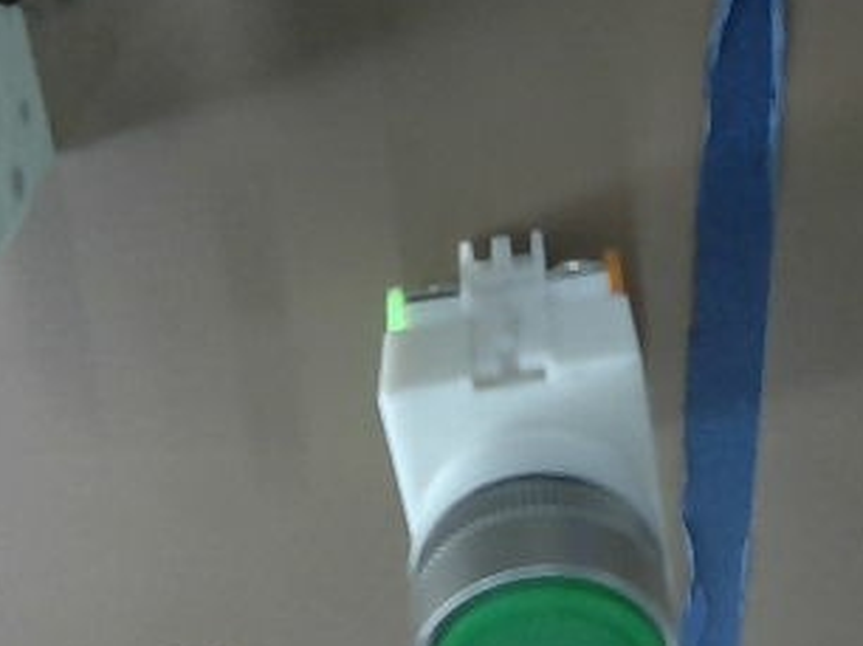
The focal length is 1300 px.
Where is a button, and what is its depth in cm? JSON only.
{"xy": [520, 512], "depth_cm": 13.1}
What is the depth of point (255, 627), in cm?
20.1
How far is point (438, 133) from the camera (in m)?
0.169
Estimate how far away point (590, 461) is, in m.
0.140
